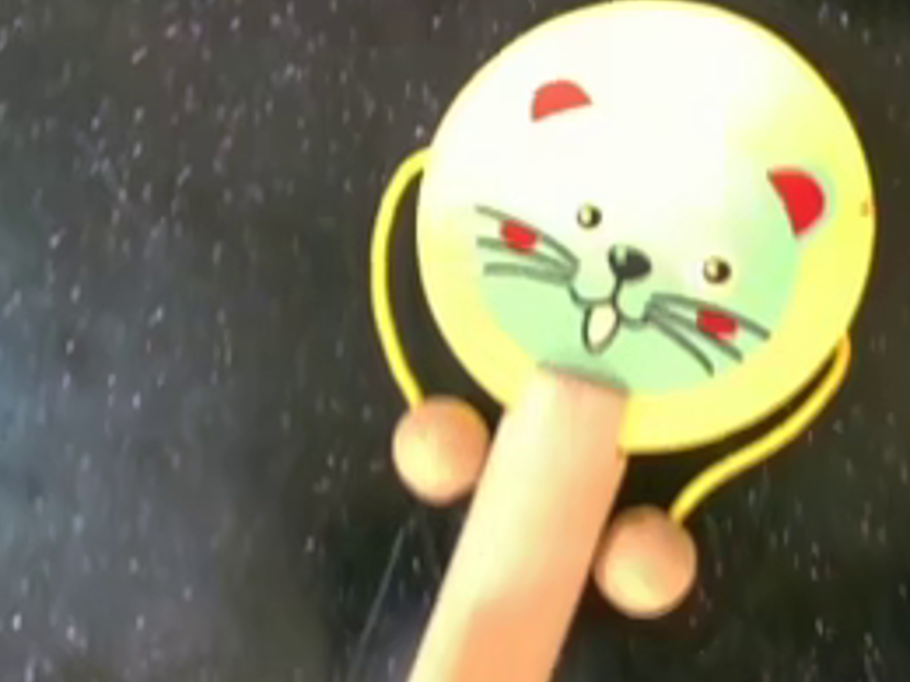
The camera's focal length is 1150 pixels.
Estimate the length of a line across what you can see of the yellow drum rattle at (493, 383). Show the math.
True size: about 4.6 cm
Endpoints: (372, 294), (685, 525)
Size in the image = sqrt((685 - 372)^2 + (525 - 294)^2) = 389 px
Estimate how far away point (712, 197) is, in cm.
12.1
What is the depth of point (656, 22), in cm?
12.2
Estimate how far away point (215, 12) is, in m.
0.142
